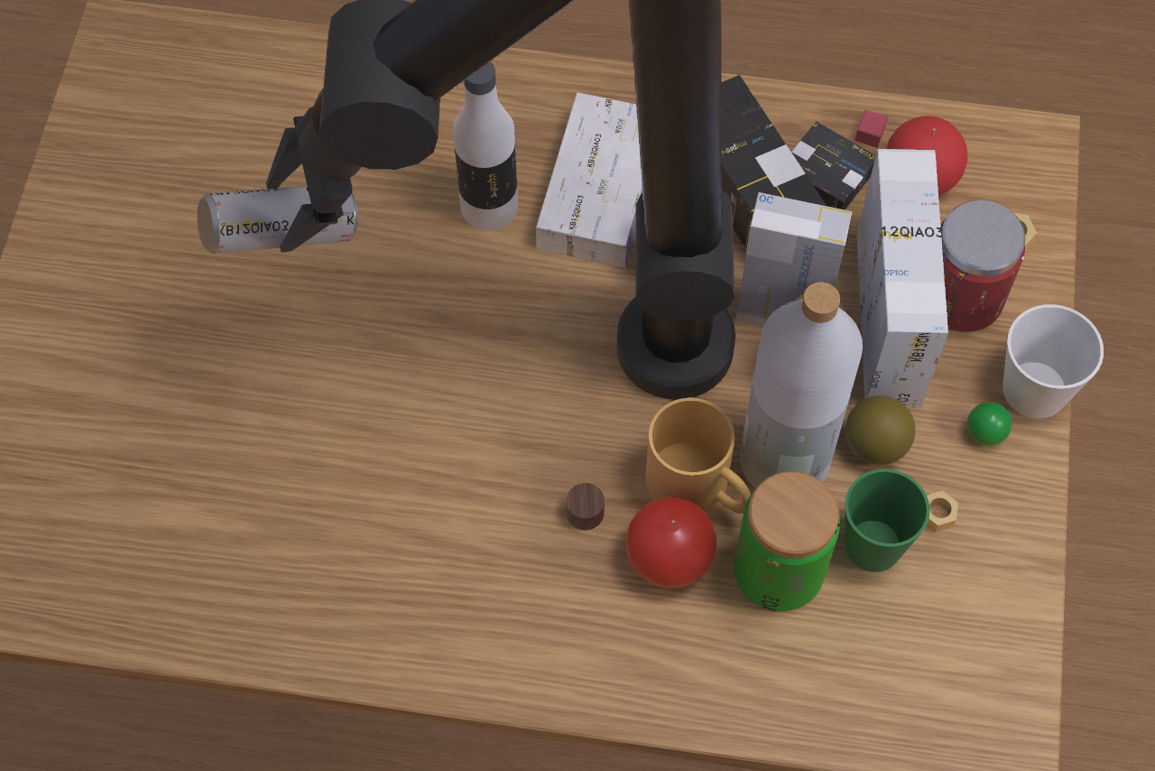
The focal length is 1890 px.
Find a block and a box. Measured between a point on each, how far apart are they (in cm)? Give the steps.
Block: pixel (871, 128), depth ≈ 198.1 cm
Box: pixel (789, 254), depth ≈ 176.5 cm
Difference in the image plane ≈ 18.4 cm
Depth difference = 198.1 − 176.5 = 21.6 cm
Distance = √(difference in the image plane² + depth difference²) = √(18.4² + 21.6²) = 28.4 cm
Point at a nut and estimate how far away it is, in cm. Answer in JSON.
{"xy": [949, 507], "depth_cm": 179.4}
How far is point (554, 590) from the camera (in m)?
1.767
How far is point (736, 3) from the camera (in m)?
3.259
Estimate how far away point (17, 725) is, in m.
2.669
